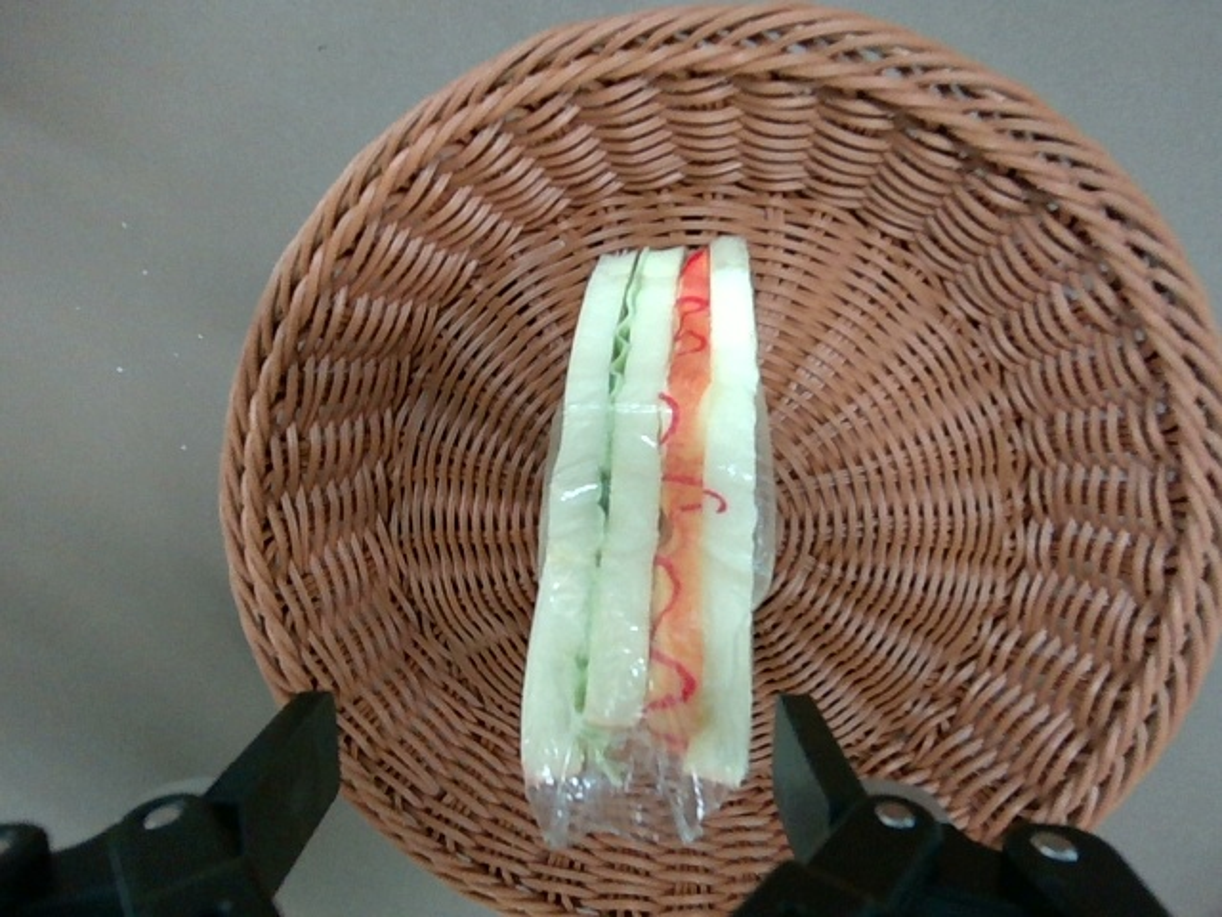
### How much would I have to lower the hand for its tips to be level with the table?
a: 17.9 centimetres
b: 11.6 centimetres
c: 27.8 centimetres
b

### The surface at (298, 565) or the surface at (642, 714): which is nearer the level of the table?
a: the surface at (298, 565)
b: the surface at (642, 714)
a

